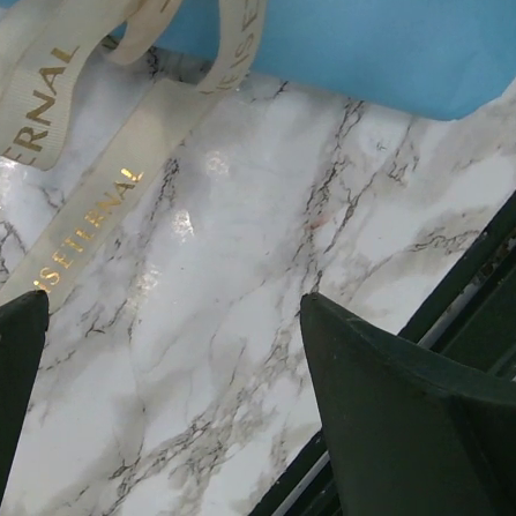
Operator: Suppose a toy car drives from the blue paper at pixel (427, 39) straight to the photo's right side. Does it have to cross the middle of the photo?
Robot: no
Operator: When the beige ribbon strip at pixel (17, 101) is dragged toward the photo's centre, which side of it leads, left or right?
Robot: right
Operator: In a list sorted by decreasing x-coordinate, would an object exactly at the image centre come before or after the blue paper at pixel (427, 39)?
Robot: after
